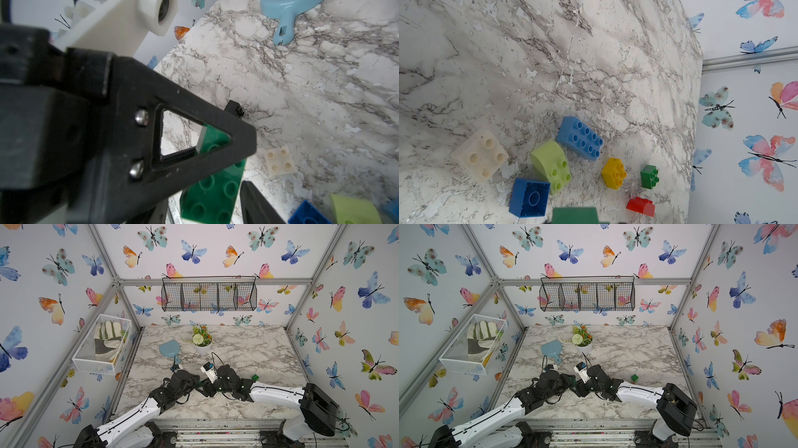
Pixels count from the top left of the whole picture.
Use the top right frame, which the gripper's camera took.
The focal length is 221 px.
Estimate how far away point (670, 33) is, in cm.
58.6
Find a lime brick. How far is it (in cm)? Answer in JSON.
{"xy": [552, 168], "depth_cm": 24.1}
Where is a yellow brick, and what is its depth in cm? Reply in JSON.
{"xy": [612, 172], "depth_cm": 33.2}
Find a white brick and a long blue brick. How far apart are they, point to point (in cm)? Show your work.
White brick: pixel (481, 158), depth ≈ 19.6 cm
Long blue brick: pixel (581, 137), depth ≈ 27.9 cm
Gap in the image plane ≈ 8.9 cm
Depth gap = 27.9 − 19.6 = 8.3 cm
Total distance = √(gap in the image plane² + depth gap²) = √(8.9² + 8.3²) = 12.2 cm
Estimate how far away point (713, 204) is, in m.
0.67
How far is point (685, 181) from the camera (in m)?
0.65
